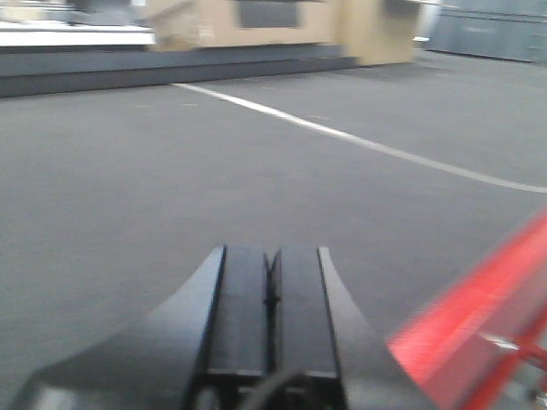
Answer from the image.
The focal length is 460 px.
Prompt: How far into the scene is pixel column 503, row 245, counting from the camera in centimeters?
Response: 45.5cm

Prompt: Say the depth of pixel column 115, row 373. (Unit: centimeters)
Response: 7.0cm

Prompt: For this image, determine the depth of pixel column 296, row 129. (Unit: centimeters)
Response: 79.1cm

Prompt: How much distance separates the camera from pixel column 445, row 336 in centimeters?
Response: 32.7cm

Prompt: distance camera pixel column 257, row 63
(Unit: centimeters)
Response: 119.9cm

Prompt: distance from camera to pixel column 473, row 15 in centimeters?
Response: 210.3cm

Prompt: How far from the camera would you say pixel column 544, row 240 is in centimeters?
Response: 47.1cm

